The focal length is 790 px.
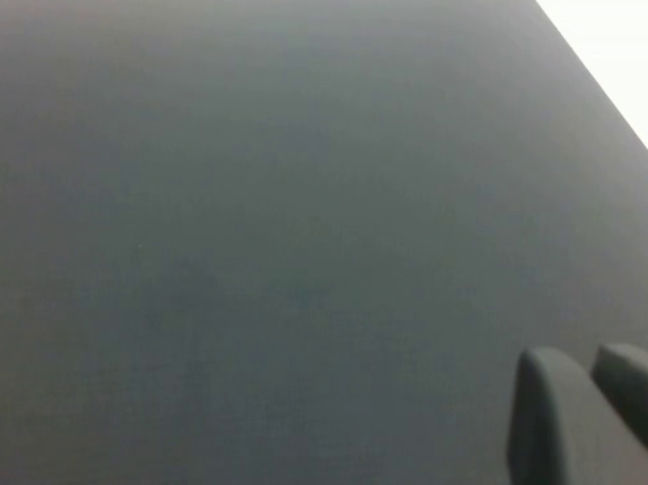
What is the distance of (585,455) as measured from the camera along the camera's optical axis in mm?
87

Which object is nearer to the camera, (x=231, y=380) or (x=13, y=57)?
(x=231, y=380)

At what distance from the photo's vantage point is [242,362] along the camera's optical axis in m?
0.291

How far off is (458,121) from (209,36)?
0.158 metres

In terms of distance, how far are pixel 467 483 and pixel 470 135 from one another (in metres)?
0.219

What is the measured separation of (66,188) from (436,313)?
0.172m

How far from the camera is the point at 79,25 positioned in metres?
0.463

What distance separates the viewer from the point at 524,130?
448 mm

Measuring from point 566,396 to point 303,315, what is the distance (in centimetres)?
21.6

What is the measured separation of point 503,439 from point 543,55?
31.5 cm

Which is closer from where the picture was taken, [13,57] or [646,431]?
[646,431]

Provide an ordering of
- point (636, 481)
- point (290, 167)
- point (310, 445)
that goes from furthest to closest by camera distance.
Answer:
1. point (290, 167)
2. point (310, 445)
3. point (636, 481)

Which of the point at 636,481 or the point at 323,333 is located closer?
the point at 636,481

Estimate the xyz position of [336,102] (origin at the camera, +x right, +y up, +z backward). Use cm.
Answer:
(0.7, 7.8, -44.1)

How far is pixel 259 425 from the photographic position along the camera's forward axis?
272 millimetres

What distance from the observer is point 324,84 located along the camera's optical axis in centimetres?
45.4

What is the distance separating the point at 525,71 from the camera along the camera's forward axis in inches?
19.80

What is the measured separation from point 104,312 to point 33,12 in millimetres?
251

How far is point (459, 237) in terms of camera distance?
0.367 metres

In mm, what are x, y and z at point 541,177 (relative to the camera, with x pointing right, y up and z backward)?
(111, 33, -415)

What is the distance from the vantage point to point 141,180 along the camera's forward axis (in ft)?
1.190

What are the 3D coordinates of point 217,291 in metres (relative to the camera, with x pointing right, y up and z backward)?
(-0.043, -0.020, -0.316)

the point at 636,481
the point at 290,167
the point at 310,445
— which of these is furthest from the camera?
the point at 290,167
